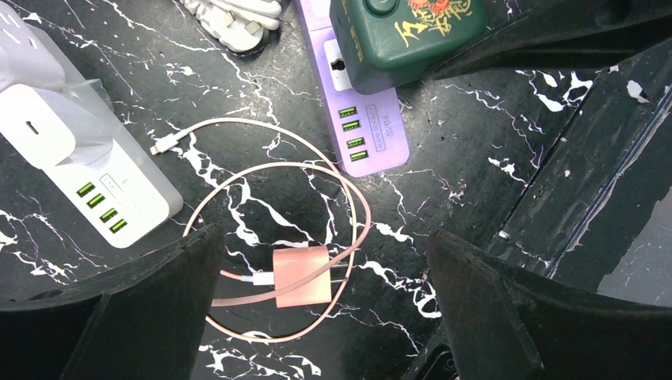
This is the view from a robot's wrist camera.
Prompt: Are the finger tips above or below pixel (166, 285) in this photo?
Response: above

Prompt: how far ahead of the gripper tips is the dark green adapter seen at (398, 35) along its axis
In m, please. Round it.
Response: about 0.06 meters

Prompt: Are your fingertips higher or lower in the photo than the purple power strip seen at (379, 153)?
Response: lower

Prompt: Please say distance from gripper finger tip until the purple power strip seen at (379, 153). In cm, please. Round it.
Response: about 11 centimeters

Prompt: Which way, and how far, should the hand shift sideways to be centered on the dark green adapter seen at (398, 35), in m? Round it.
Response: right: 0.03 meters

